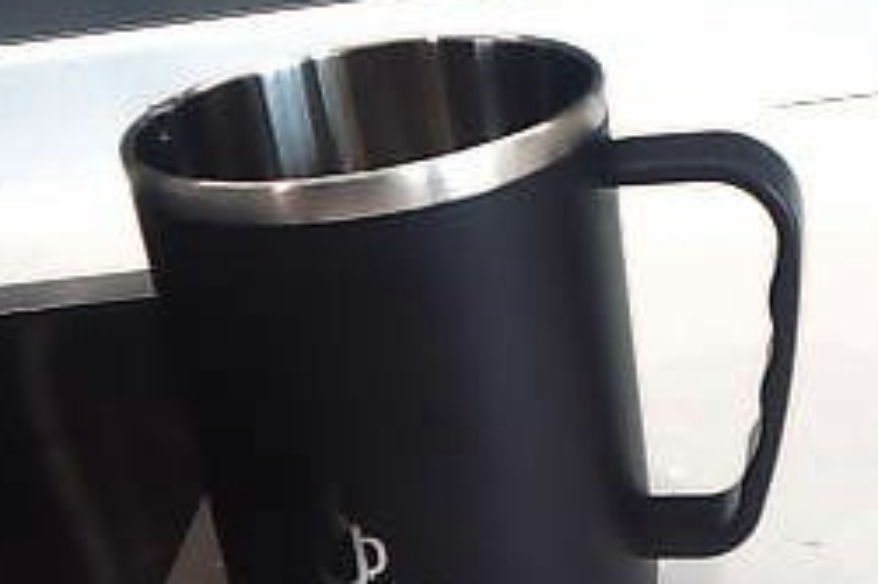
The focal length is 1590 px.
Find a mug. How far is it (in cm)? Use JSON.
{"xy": [407, 389], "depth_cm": 25.1}
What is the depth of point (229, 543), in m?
0.29
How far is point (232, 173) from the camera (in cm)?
29.4
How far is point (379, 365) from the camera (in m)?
0.25
